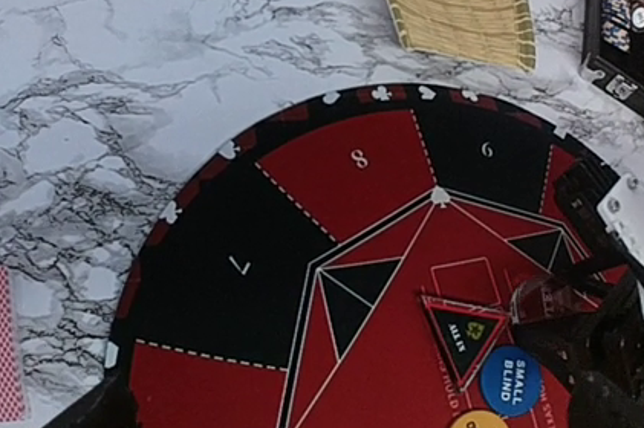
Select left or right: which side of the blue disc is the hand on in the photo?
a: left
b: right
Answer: a
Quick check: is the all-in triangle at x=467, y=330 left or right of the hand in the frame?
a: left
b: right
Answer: b
